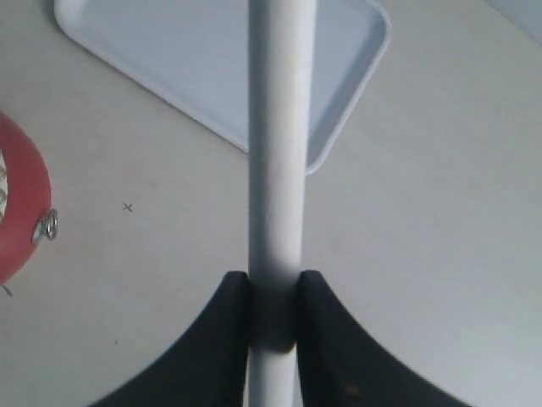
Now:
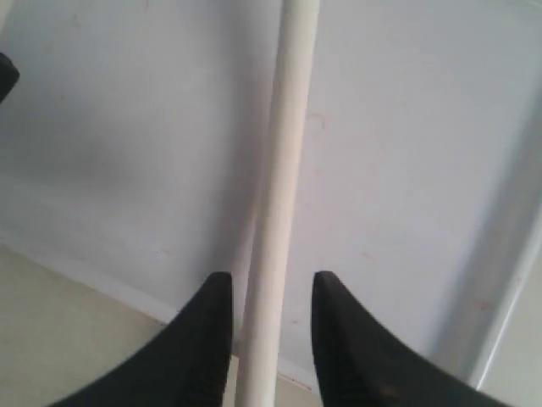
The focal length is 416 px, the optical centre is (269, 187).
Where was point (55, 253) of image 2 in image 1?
[132, 83]
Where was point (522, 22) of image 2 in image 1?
[367, 18]
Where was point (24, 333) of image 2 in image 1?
[110, 119]
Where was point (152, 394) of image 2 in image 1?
on the gripper
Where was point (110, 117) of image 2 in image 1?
[168, 22]
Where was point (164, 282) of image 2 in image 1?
[187, 105]
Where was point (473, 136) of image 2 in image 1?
[340, 65]
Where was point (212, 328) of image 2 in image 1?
on the gripper
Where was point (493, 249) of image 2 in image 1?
[343, 117]
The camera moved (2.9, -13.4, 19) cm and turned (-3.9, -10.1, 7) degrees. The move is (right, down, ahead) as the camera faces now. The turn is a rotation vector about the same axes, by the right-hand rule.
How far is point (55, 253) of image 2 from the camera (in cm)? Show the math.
Match in image 1: (132, 83)
Lens distortion: small
With the camera's turn undone = (132, 83) rotated by (3.9, 10.1, -7) degrees = (195, 70)
Shift in y = 70 - 253 = -183 px
Pixels from centre = 70 - 187 = -117 px
Depth = (focal length * move down - pixels from centre * move ahead) / shift = (416 * (-13.4) - (-117) * 19) / (-183) = (-5574.4 - (-2223)) / (-183) = -3351.4 / (-183) = 18.3 cm
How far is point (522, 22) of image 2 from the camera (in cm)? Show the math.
Match in image 1: (367, 18)
Lens distortion: small
With the camera's turn undone = (367, 18) rotated by (3.9, 10.1, -7) degrees = (427, -43)
Shift in x = 427 - 522 = -95 px
Pixels from centre = 427 - 269 = 158 px
Depth = (focal length * move right - pixels from centre * move ahead) / shift = (416 * 2.9 - 158 * 19) / (-95) = (1206.4 - 3002) / (-95) = -1795.6 / (-95) = 18.9 cm
